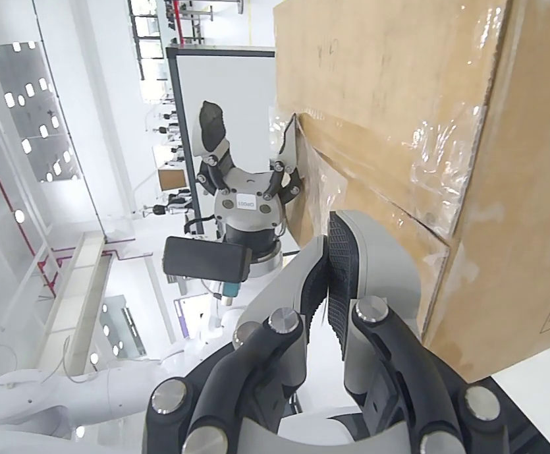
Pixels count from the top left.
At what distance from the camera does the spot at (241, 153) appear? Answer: Maybe 38.4 in.
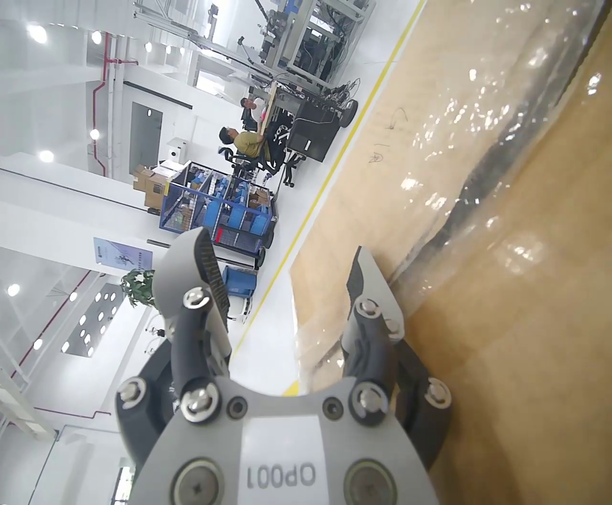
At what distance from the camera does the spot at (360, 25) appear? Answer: Maybe 97.9 in.
